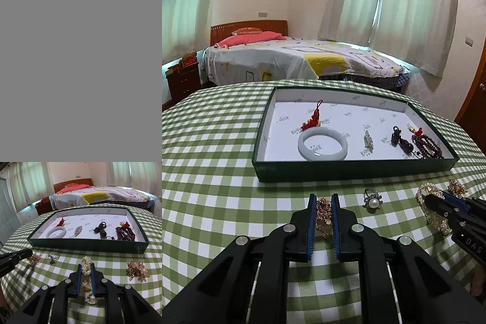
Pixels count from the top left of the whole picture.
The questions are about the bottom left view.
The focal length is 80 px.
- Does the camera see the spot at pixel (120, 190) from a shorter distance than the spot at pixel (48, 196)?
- Yes.
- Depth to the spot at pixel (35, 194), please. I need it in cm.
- 165.4 centimetres.
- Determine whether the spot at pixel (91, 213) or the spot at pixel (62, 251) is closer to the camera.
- The spot at pixel (62, 251).
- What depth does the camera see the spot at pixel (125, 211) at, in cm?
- 25.2 centimetres.
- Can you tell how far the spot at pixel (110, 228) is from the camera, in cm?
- 21.2 centimetres.
